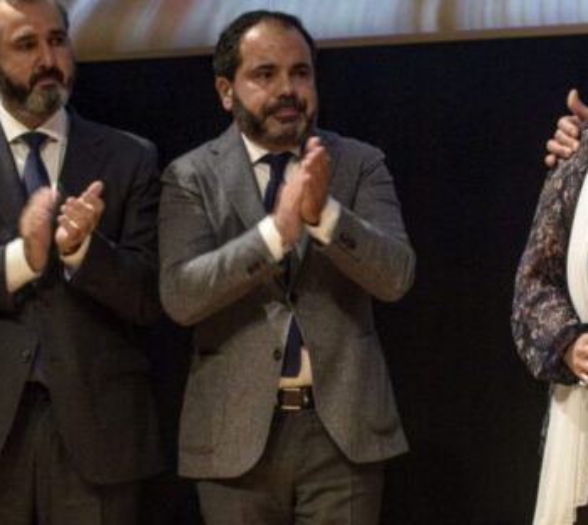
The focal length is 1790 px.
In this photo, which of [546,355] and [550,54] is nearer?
[546,355]

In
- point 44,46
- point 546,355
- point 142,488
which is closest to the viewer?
point 546,355

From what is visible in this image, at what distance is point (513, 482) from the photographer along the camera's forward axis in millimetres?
4106

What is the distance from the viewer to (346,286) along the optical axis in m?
3.57

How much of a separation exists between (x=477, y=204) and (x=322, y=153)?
3.07 ft

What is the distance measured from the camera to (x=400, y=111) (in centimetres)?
422

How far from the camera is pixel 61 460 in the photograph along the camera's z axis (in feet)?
11.7

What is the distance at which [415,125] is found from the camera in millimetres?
4205

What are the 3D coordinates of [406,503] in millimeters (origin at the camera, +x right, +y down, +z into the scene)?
(265, 568, 4194)

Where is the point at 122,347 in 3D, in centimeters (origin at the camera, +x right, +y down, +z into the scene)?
(-35, 17, 363)

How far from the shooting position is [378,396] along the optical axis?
3.55m

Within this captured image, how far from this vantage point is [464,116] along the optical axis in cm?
416

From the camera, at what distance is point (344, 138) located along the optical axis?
372 cm

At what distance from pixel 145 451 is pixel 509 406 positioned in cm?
94

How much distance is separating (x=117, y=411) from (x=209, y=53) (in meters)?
1.09

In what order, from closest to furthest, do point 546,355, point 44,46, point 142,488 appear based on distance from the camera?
point 546,355, point 44,46, point 142,488

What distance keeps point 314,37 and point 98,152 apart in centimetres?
72

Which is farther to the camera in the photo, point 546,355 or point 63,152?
point 63,152

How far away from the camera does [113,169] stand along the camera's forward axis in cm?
370

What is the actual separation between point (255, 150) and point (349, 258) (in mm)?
369

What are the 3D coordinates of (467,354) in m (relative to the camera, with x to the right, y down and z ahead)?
(0.40, 0.21, 4.16)

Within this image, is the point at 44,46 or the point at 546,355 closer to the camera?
the point at 546,355

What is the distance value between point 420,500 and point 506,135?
88cm
